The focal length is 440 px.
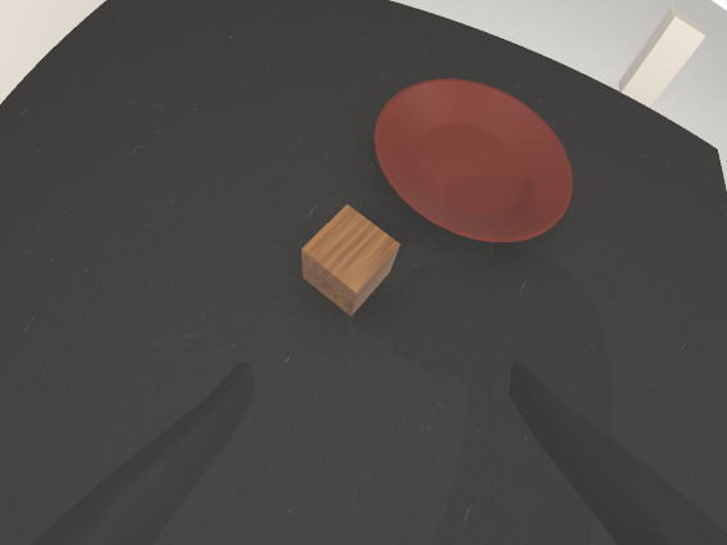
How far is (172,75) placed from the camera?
345 millimetres

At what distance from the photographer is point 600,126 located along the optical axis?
0.379 m

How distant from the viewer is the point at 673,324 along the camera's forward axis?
296 mm

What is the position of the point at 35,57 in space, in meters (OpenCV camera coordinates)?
(-0.396, -0.252, 0.379)

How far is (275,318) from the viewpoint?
26.8 centimetres

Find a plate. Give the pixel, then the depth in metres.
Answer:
(473, 160), 0.332 metres

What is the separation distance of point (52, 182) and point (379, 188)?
0.265m

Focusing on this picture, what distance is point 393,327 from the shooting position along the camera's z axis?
0.273m

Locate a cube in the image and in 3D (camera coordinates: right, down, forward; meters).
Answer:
(348, 259), at (-0.008, -0.007, 0.245)

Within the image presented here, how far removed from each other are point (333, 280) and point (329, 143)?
0.132 meters

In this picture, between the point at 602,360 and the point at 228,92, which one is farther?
the point at 228,92

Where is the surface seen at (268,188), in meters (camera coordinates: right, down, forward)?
(-0.068, -0.059, 0.305)

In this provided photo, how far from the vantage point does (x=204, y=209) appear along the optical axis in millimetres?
293

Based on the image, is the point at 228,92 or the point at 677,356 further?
the point at 228,92

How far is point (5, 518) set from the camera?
188mm

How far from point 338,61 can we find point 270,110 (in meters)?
0.087

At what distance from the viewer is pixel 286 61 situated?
0.364 m

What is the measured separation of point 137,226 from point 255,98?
144 mm
